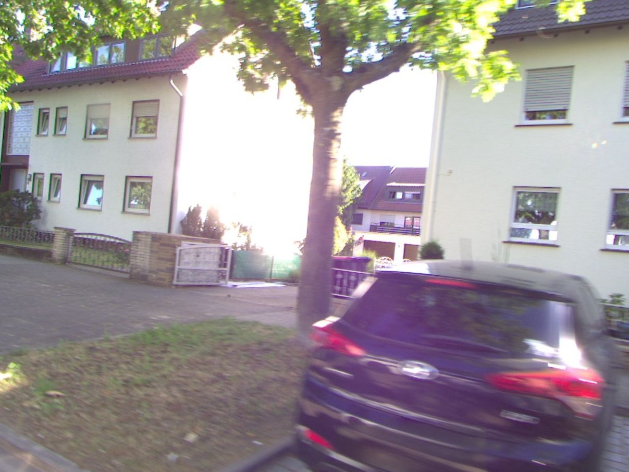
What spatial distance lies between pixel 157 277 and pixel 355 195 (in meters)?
48.2

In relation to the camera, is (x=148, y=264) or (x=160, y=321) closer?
(x=160, y=321)

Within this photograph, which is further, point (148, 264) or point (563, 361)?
point (148, 264)

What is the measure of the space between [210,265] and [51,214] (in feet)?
43.7

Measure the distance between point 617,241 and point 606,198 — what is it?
948mm

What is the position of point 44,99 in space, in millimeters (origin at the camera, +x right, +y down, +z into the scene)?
(-12045, -5840, 23578)

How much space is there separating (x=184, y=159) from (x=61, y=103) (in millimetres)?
7958

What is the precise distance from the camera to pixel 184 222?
1893 centimetres

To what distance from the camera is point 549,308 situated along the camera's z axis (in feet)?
8.79

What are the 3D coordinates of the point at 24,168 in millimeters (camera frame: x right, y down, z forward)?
(-13617, -3001, 24600)

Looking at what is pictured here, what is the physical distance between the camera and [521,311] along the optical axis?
8.63 feet

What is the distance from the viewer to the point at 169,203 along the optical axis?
753 inches

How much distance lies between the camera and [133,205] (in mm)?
20697

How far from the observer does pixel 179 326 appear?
7.31m

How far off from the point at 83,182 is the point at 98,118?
104 inches

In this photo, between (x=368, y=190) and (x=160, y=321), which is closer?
(x=160, y=321)

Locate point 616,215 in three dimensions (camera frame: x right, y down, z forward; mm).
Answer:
(6846, -451, 11550)

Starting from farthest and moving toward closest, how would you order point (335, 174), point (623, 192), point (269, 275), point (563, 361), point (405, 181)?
point (405, 181), point (269, 275), point (623, 192), point (335, 174), point (563, 361)

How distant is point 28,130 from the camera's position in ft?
80.5

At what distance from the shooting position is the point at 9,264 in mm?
13049

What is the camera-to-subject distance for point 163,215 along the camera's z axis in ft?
63.1

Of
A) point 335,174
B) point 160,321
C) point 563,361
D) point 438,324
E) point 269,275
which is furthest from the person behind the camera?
point 269,275

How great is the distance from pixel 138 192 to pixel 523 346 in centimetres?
1993
